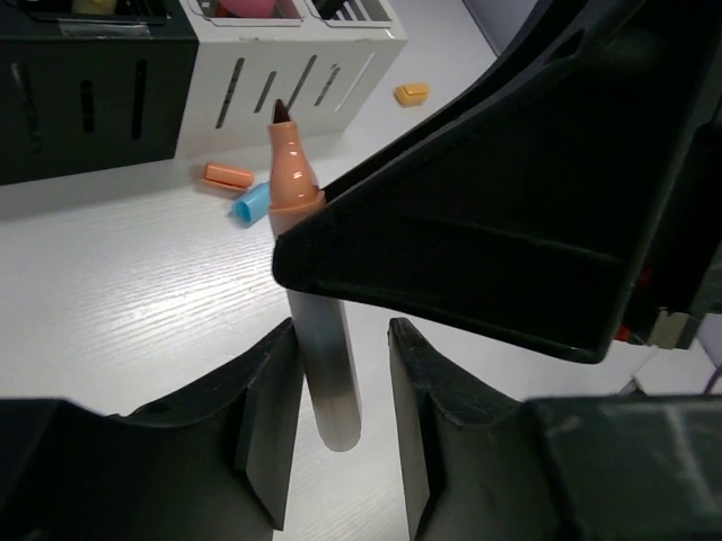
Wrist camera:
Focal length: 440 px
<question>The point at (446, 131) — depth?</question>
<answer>3.7 in</answer>
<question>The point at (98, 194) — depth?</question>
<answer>13.0 in</answer>
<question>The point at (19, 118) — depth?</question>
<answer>10.1 in</answer>
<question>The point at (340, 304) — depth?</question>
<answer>5.0 in</answer>
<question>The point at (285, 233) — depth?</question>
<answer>4.2 in</answer>
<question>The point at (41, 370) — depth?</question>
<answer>10.8 in</answer>
